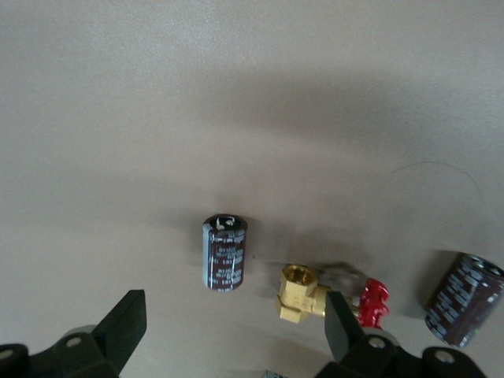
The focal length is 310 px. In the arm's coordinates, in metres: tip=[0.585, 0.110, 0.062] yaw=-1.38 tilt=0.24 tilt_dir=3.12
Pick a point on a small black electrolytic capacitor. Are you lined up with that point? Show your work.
Small black electrolytic capacitor: pixel (225, 253)
Spot straight below the gripper: (242, 262)
Offset right in the picture ≈ -0.010 m
Offset up in the picture ≈ 0.010 m
Picture right, in the arm's axes = (cos(yaw), sin(yaw)) = (cos(-1.38), sin(-1.38)) = (0.190, -0.982)
Picture up, in the arm's axes = (-sin(yaw), cos(yaw)) = (0.982, 0.190)
Move = offset right × picture right + offset up × picture up = -0.010 × (0.190, -0.982) + 0.010 × (0.982, 0.190) = (0.008, 0.012) m
Target = tip + move = (0.585, 0.110) + (0.008, 0.012) = (0.593, 0.122) m
Distance to move = √(0.008² + 0.012²) = 0.014 m
Lined up (within 0.02 m)? 0.014 < 0.02, so yes
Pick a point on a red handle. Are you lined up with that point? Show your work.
Red handle: pixel (373, 302)
Spot straight below the gripper: (242, 262)
Offset right in the picture ≈ 0.085 m
Offset up in the picture ≈ -0.023 m
Picture right, in the arm's axes = (cos(yaw), sin(yaw)) = (cos(-1.38), sin(-1.38)) = (0.190, -0.982)
Picture up, in the arm's axes = (-sin(yaw), cos(yaw)) = (0.982, 0.190)
Move = offset right × picture right + offset up × picture up = 0.085 × (0.190, -0.982) + (-0.023) × (0.982, 0.190) = (-0.006, -0.088) m
Target = tip + move = (0.585, 0.110) + (-0.006, -0.088) = (0.579, 0.022) m
Distance to move = √((-0.006)² + (-0.088)²) = 0.088 m
Lined up (within 0.02 m)? 0.088 ≥ 0.02, so no
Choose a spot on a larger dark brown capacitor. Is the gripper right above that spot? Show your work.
Larger dark brown capacitor: pixel (465, 299)
Spot straight below the gripper: (242, 262)
Offset right in the picture ≈ 0.153 m
Offset up in the picture ≈ -0.030 m
Picture right, in the arm's axes = (cos(yaw), sin(yaw)) = (cos(-1.38), sin(-1.38)) = (0.190, -0.982)
Picture up, in the arm's axes = (-sin(yaw), cos(yaw)) = (0.982, 0.190)
Move = offset right × picture right + offset up × picture up = 0.153 × (0.190, -0.982) + (-0.030) × (0.982, 0.190) = (0.000, -0.156) m
Target = tip + move = (0.585, 0.110) + (0.000, -0.156) = (0.585, -0.046) m
Distance to move = √(0.000² + (-0.156)²) = 0.156 m
Lined up (within 0.02 m)? 0.156 ≥ 0.02, so no
